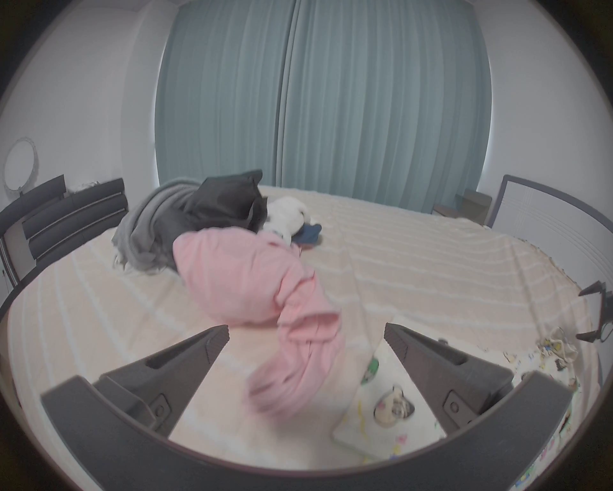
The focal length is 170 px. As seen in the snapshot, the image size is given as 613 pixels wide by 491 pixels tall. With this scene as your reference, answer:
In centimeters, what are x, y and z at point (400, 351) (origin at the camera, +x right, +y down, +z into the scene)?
(4.9, 5.5, 6.9)

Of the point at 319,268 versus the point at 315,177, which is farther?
the point at 315,177

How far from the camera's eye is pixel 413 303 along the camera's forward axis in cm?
25.4

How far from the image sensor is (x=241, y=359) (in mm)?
157

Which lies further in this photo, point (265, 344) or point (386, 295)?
point (386, 295)

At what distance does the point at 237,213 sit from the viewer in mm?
251

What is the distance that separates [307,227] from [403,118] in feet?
4.081

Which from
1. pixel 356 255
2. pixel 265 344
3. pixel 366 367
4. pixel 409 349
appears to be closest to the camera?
pixel 409 349

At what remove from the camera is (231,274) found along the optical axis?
0.160 meters

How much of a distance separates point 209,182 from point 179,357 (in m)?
0.271

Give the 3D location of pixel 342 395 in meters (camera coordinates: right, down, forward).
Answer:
(0.036, 0.151, 0.129)

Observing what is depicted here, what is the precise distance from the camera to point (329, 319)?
177 mm

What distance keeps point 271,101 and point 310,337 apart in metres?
1.503

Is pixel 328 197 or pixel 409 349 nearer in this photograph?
pixel 409 349

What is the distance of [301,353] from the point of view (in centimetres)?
15.8

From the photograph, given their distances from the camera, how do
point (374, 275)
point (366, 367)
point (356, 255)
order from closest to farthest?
point (366, 367) → point (374, 275) → point (356, 255)

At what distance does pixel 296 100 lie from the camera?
3.215 feet

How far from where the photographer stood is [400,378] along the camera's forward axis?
140 millimetres

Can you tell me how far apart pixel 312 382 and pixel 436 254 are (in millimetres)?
506

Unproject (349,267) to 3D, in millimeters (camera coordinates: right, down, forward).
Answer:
(92, 45, 338)

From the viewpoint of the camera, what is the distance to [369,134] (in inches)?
40.08

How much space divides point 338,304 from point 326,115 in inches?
50.74

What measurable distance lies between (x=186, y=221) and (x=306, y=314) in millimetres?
216
